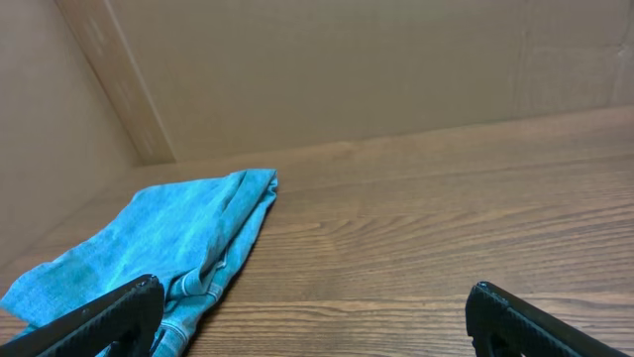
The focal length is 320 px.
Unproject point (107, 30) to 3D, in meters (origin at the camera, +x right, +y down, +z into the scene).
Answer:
(-0.378, -0.268, 0.572)

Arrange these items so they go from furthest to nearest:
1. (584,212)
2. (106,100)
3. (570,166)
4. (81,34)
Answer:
(106,100)
(81,34)
(570,166)
(584,212)

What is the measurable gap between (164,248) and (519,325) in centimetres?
37.1

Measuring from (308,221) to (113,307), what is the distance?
0.350 meters

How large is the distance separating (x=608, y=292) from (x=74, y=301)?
1.550ft

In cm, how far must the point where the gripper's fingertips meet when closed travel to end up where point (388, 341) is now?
19.8

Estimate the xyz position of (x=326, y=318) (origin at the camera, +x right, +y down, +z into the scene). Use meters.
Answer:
(0.007, 0.124, 0.287)

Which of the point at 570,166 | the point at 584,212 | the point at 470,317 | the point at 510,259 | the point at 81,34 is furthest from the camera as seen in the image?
the point at 81,34

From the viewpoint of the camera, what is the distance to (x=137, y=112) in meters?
0.658

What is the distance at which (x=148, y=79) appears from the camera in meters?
0.613

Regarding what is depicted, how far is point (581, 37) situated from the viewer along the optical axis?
0.490 metres

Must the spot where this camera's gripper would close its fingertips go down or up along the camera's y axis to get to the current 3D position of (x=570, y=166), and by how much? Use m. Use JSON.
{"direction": "up", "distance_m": 0.051}

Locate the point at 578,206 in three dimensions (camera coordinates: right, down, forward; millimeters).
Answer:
(283, 30, 347)

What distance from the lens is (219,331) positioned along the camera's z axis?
0.973 ft

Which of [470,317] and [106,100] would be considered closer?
[470,317]

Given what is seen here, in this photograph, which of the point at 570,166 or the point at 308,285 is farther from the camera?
the point at 570,166

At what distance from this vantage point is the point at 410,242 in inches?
13.80

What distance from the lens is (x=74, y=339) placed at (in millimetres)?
62

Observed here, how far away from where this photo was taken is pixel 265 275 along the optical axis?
349mm

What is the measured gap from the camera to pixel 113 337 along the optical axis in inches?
2.87

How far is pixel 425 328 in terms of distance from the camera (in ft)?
0.855

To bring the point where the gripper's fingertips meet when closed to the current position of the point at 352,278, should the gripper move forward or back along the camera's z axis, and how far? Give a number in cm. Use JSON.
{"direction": "forward", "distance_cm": 22.8}

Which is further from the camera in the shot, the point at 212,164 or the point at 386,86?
the point at 212,164

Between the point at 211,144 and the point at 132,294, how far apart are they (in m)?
0.623

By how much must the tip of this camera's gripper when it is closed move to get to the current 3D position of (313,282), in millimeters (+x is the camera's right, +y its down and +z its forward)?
(-4, 71, 232)

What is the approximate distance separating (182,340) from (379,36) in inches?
19.49

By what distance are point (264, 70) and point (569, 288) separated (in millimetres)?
518
